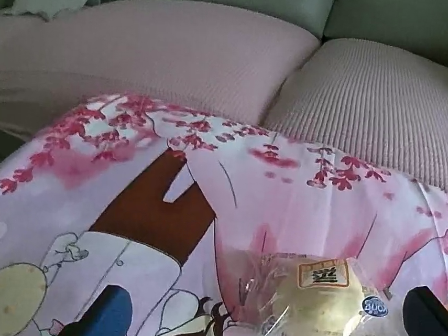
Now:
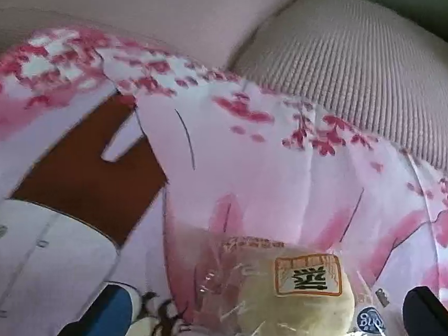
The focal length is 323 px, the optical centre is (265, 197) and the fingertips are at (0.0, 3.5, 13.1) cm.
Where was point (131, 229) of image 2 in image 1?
[190, 252]
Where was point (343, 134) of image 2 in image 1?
[358, 171]
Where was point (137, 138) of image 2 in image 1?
[189, 184]
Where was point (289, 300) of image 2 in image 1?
[309, 290]
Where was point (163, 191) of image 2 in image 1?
[213, 223]
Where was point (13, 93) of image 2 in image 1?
[80, 149]
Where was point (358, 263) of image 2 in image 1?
[373, 274]
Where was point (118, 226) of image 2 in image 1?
[180, 249]
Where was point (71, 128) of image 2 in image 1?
[135, 177]
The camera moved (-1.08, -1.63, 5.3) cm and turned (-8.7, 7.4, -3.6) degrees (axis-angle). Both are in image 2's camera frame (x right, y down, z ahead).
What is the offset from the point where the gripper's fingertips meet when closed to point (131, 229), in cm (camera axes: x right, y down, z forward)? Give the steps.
Same point in image 1: (190, 252)
Lens distortion: significant, but it mostly cancels in the depth
Corrected for the turn = (190, 252) rotated by (8.7, -7.4, 3.6) degrees = (144, 197)
Shift in y = 197 - 229 = -32 px
Pixels from centre = 197 - 197 = 0 px
Depth = (focal length * move down - pixels from centre * move ahead) / shift = (323 * (-1.63) - 0 * 5.3) / (-32) = (-526.49 - 0) / (-32) = -526.49 / (-32) = 16.5 cm
Right of the camera ≈ -7.2 cm
Down from the camera ≈ 1.8 cm
From the fingertips = (right, down, depth) - fingertips = (-7.2, 1.8, 16.5) - (0.0, 3.5, 13.1) = (-7.2, -1.7, 3.4) cm
Between the fingers? no
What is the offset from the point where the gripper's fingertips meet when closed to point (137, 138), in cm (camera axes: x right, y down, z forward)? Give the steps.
Same point in image 1: (189, 184)
Lens distortion: too large to triangulate
Estimated depth ≈ 20.1 cm
Right of the camera ≈ -8.6 cm
Down from the camera ≈ -4.0 cm
From the fingertips = (right, down, depth) - fingertips = (-8.6, -4.0, 20.1) - (0.0, 3.5, 13.1) = (-8.6, -7.5, 7.0) cm
Between the fingers? no
